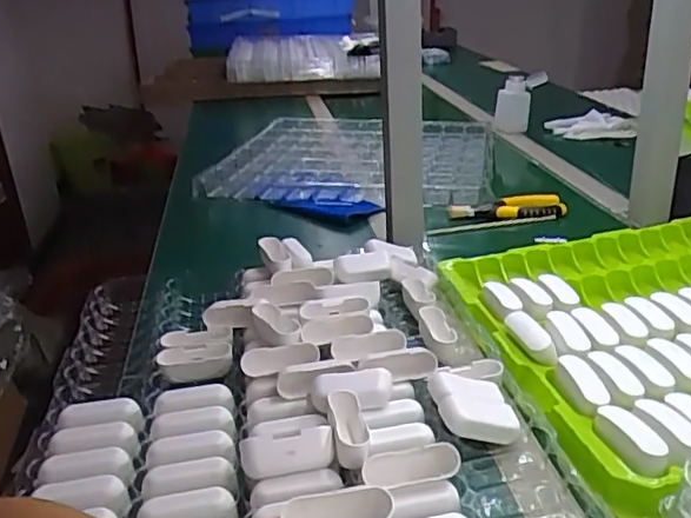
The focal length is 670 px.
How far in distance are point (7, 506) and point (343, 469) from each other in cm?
21.8

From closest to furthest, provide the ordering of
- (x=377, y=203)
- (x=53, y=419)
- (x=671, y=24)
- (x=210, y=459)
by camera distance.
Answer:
(x=210, y=459)
(x=53, y=419)
(x=671, y=24)
(x=377, y=203)

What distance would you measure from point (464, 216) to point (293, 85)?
1.04 meters

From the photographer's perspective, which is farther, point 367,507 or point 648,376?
point 648,376

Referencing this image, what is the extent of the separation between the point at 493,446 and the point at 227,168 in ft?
2.47

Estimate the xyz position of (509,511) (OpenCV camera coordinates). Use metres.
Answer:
(0.112, 0.173, 0.454)

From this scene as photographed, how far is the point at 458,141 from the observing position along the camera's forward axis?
1.30 metres

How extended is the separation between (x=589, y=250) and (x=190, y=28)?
6.425ft

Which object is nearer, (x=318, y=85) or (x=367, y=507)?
(x=367, y=507)

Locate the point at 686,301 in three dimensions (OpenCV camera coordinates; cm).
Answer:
(33.2, 4.2, 63.4)

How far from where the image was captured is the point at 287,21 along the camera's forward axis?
2.30 m

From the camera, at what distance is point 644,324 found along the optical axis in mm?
604

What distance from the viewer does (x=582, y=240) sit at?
79.5cm

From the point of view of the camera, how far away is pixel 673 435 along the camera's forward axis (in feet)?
1.52

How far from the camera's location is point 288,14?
2268mm

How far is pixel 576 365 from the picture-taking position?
550mm

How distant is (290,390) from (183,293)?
0.25 meters

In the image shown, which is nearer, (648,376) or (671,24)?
(648,376)

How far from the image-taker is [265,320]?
0.62m

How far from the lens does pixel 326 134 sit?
1368mm

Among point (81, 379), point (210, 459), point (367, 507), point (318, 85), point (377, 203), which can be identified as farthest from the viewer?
point (318, 85)

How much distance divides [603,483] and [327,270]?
14.03 inches

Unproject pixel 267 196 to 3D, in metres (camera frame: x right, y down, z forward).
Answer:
(-0.123, -0.100, 1.076)
